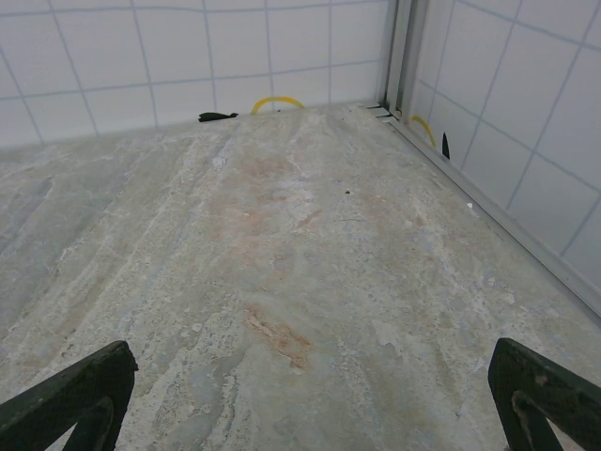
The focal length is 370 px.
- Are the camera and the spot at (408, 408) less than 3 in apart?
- nope
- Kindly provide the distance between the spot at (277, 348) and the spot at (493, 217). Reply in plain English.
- The vector from the spot at (277, 348) to the spot at (493, 217) has a length of 9.0 in.
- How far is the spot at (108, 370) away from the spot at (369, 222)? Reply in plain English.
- Between the spot at (108, 370) and the spot at (369, 222), the distance is 9.1 in.
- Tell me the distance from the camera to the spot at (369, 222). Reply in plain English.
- Looking through the camera, the spot at (369, 222) is about 11.5 in away.
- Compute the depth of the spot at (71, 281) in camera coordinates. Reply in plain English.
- The camera sees the spot at (71, 281) at a depth of 9.7 in.
